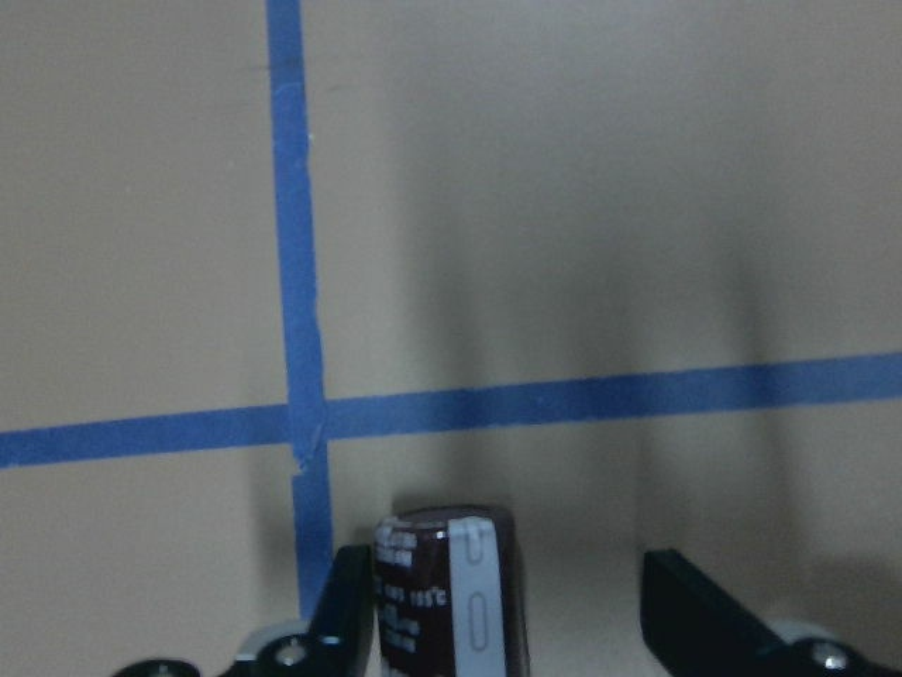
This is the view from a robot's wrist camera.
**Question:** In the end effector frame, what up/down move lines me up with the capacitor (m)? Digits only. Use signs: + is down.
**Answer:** -0.020

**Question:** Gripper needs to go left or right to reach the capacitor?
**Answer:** left

